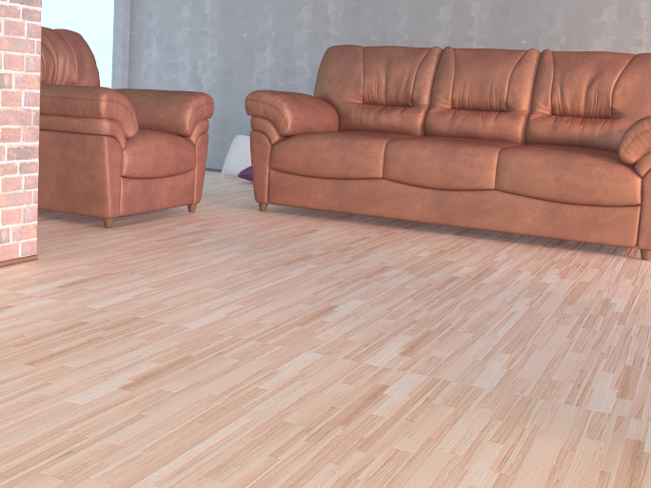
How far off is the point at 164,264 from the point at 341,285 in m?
0.66

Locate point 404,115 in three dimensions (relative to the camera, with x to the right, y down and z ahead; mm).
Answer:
(443, -727, 4773)

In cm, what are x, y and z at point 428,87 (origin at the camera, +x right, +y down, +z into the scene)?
(59, -89, 480)

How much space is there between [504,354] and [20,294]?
4.62 feet

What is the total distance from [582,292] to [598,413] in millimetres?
1263

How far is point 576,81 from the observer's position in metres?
4.49

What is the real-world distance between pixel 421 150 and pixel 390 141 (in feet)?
0.61

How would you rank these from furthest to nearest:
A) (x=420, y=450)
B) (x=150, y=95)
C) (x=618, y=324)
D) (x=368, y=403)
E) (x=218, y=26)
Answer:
1. (x=218, y=26)
2. (x=150, y=95)
3. (x=618, y=324)
4. (x=368, y=403)
5. (x=420, y=450)

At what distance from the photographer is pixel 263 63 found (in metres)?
6.34

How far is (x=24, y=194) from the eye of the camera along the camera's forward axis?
2882 millimetres

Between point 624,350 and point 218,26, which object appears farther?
point 218,26

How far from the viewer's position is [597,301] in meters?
2.94

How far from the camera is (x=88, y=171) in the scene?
3652mm

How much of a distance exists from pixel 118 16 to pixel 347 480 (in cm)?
597

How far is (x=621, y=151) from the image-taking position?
3760 mm

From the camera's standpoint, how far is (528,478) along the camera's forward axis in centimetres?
151

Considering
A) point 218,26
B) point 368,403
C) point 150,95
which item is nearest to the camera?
point 368,403

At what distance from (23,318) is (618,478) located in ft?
4.99

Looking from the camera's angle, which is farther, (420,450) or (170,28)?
(170,28)

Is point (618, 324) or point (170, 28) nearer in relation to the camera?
point (618, 324)

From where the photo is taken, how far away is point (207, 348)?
82.9 inches

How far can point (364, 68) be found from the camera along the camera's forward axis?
4.95 m

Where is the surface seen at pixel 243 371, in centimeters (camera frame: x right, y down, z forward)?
(-19, 29, 196)
